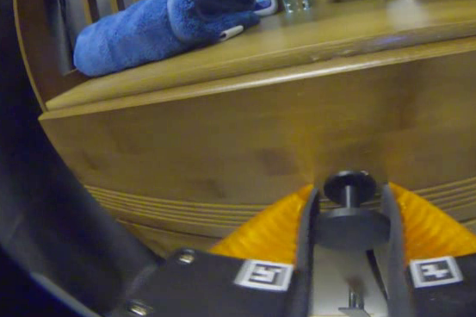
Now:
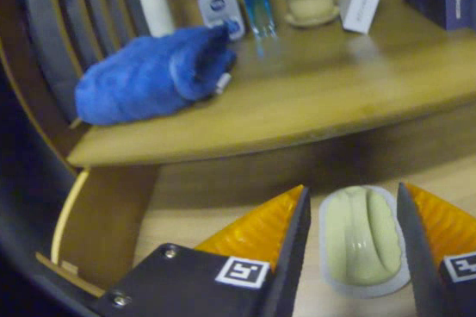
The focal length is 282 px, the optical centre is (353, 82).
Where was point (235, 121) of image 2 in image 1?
[221, 53]
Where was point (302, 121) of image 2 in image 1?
[303, 42]
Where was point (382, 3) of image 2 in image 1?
out of view
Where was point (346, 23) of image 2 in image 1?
out of view
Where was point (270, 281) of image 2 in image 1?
on the gripper
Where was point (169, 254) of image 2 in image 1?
on the gripper
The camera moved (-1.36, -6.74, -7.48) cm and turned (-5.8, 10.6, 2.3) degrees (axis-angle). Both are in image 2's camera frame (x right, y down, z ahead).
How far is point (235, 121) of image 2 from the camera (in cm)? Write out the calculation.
Same point in image 1: (221, 53)
Lens distortion: too large to triangulate
Estimated depth ~ 21.3 cm
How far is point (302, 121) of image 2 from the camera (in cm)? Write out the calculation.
Same point in image 1: (303, 42)
Lens distortion: too large to triangulate
Estimated depth ~ 20.4 cm
